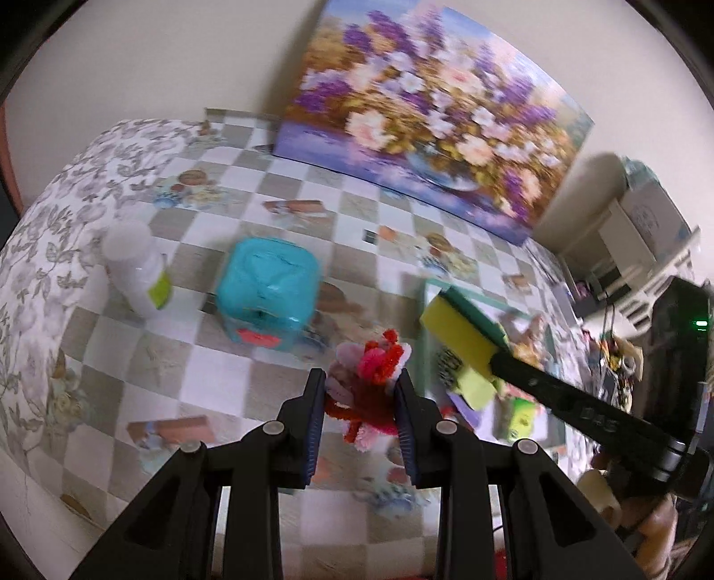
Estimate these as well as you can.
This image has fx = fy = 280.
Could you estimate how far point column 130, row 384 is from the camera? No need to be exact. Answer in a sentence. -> The estimated depth of point column 130, row 384 from the camera is 20 cm.
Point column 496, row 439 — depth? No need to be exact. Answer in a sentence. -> The camera's distance to point column 496, row 439 comes out to 31 cm.
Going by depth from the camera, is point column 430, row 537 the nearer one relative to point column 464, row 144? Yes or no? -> yes
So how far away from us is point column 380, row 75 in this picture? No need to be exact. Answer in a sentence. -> From where the picture was taken, point column 380, row 75 is about 34 cm away.
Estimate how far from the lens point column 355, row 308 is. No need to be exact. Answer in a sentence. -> From where the picture was taken, point column 355, row 308 is about 34 cm away.
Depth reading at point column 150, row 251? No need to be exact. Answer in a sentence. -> Seen from the camera, point column 150, row 251 lies at a depth of 19 cm.
